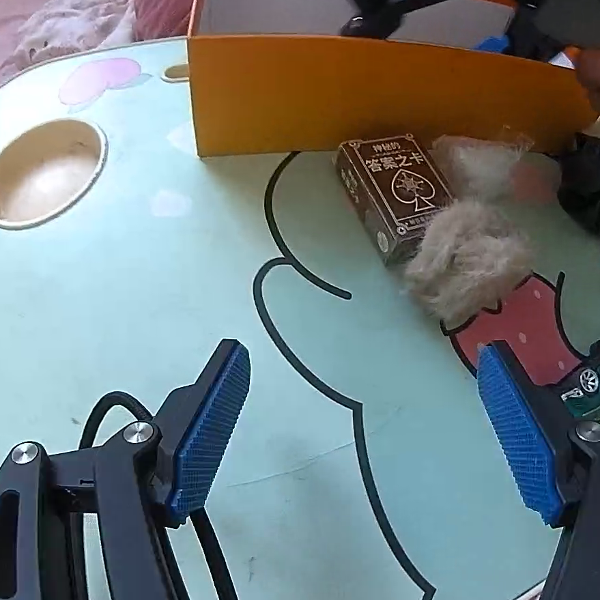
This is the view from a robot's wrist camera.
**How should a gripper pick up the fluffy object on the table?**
Pinch it gently, without pulling the fluff.

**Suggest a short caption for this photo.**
Blue-padded gripper over a cluttered tabletop

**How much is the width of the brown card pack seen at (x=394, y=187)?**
4.2 cm.

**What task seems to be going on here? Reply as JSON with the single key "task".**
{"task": "picking up small items from a table, perhaps to put them in a box"}

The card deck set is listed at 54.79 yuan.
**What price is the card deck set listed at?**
The card deck set is listed at 54.79 yuan.

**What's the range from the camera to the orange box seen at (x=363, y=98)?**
18.8 cm.

